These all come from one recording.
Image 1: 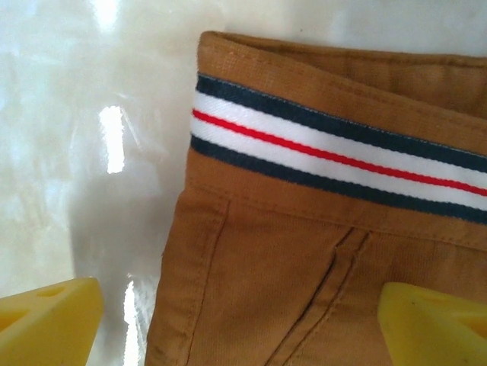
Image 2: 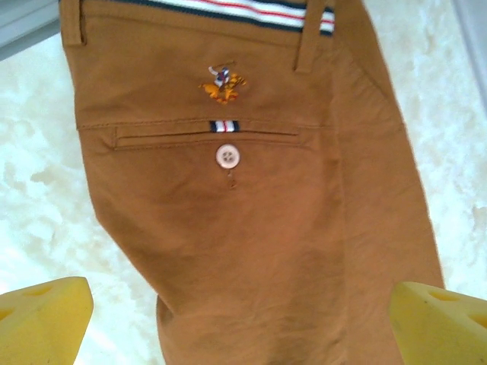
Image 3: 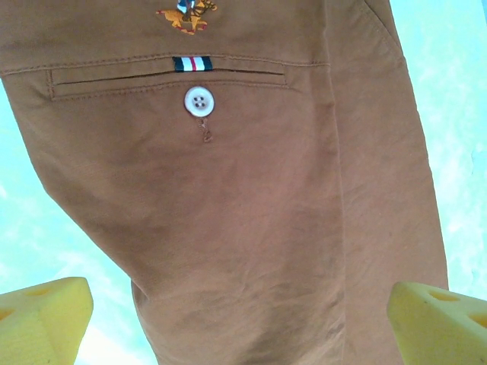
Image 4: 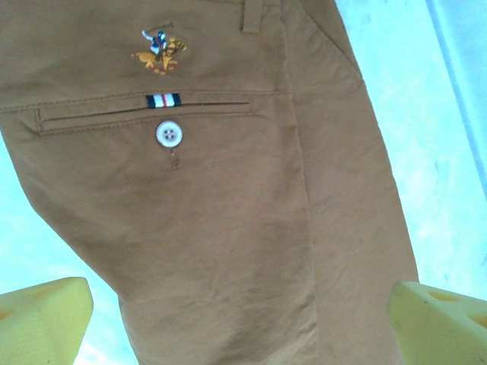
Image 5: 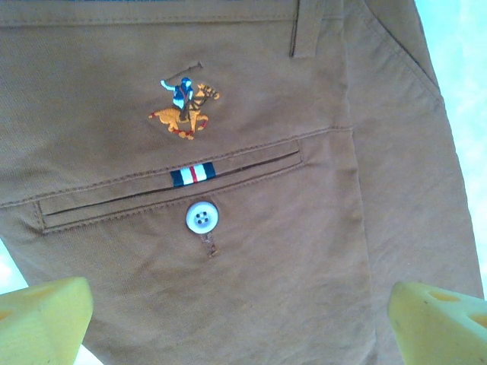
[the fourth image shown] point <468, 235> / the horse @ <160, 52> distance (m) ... 0.456
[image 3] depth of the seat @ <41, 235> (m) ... 0.187
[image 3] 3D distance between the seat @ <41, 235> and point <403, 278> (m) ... 0.341
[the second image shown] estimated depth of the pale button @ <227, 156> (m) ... 0.190
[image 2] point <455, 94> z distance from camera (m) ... 0.317
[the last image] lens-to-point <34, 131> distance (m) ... 0.126
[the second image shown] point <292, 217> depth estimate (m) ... 0.221
